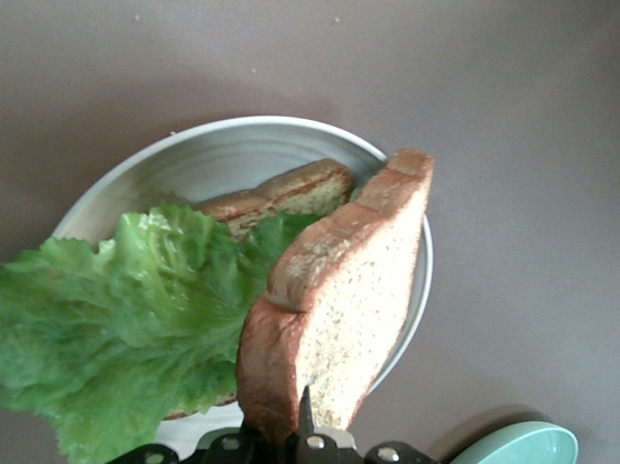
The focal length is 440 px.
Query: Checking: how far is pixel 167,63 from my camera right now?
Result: 0.176 meters.
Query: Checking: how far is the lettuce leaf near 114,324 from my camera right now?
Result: 0.154 meters.
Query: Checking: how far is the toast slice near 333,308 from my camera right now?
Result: 0.142 meters.
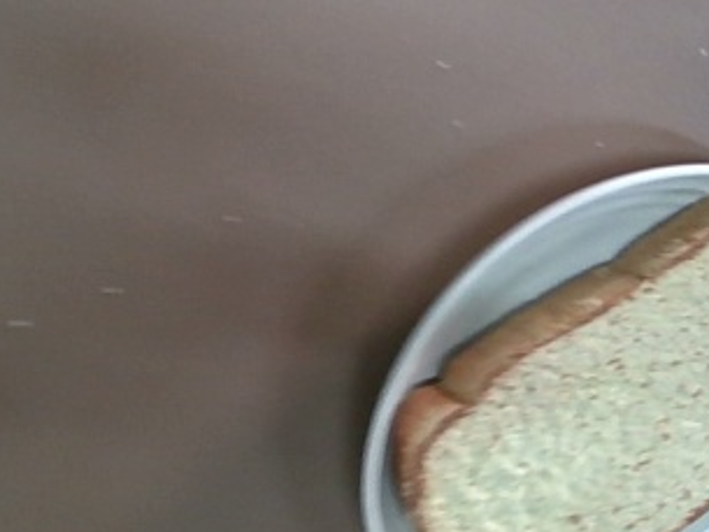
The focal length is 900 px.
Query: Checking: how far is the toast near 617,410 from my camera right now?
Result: 0.305 meters.
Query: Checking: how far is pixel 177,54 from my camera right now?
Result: 0.243 meters.
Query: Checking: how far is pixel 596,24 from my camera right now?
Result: 0.264 meters.
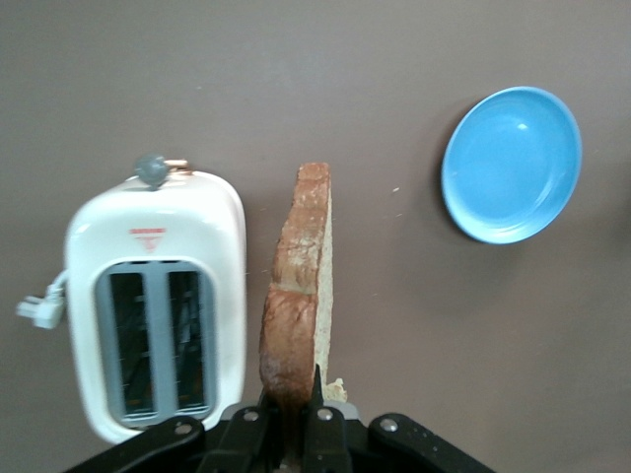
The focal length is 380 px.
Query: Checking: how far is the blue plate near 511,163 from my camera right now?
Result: 0.503 meters.
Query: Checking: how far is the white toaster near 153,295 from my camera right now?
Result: 0.295 meters.
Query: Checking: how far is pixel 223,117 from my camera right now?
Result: 0.418 meters.
